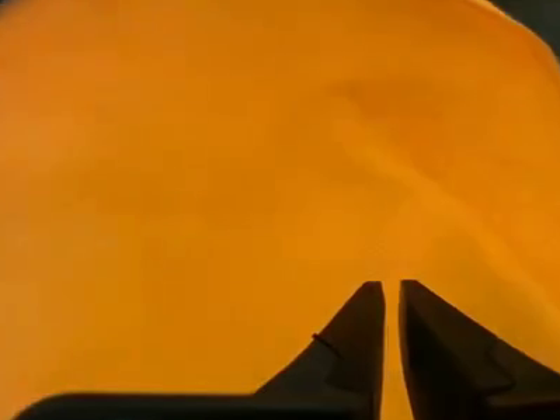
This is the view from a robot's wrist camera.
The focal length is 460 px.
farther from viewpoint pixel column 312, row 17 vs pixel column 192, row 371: Pixel column 312, row 17.
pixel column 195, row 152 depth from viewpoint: 8 in.
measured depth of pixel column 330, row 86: 9 in.
